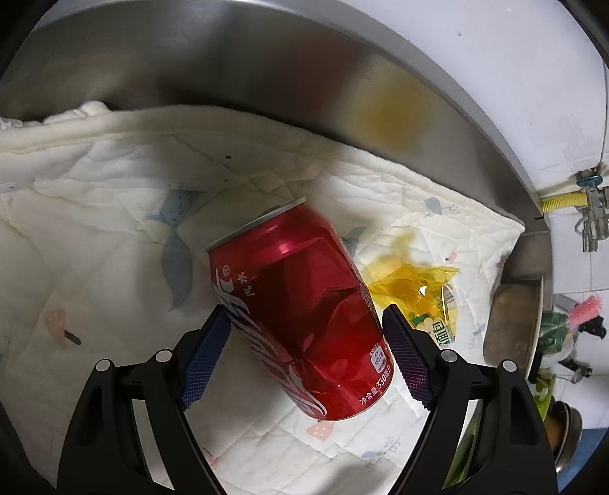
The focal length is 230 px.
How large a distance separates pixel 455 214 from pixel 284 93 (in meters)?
0.198

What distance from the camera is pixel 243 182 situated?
0.409 feet

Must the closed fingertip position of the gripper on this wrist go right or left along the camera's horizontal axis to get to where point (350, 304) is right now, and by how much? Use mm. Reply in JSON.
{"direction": "right", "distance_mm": 18}

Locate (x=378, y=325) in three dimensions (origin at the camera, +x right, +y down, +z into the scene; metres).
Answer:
(0.035, 0.038, 0.105)

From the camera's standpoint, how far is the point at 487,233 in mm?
246

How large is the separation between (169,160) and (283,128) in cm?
5.0

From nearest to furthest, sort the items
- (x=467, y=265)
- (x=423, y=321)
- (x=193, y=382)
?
(x=193, y=382) → (x=423, y=321) → (x=467, y=265)

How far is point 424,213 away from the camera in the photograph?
185 mm

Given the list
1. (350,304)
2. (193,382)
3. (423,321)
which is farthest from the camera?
(423,321)

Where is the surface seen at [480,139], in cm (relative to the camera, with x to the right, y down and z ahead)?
(9.3, -5.7, 9.0)

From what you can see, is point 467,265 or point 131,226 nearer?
point 131,226

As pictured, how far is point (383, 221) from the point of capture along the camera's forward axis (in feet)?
0.598

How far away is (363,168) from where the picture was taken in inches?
4.86

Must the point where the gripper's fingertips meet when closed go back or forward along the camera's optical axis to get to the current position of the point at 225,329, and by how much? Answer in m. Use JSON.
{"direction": "back", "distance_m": 0.026}

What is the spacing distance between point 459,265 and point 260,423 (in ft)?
0.885

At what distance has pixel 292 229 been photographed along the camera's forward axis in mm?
86

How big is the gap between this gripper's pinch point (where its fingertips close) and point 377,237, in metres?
0.087

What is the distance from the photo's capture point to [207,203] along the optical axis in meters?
0.124

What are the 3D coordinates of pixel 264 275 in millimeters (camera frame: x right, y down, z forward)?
(-15, 11, 83)

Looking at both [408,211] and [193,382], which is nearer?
[193,382]

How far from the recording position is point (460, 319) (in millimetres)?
241

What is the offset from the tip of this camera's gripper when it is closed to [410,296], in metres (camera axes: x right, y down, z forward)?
(0.073, 0.001, 0.021)

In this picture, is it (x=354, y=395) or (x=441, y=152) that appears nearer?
(x=354, y=395)

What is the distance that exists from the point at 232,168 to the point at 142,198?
0.190ft

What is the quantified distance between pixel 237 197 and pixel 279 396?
0.132 meters

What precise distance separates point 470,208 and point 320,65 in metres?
0.198

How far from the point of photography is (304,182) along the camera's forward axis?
13.7 centimetres
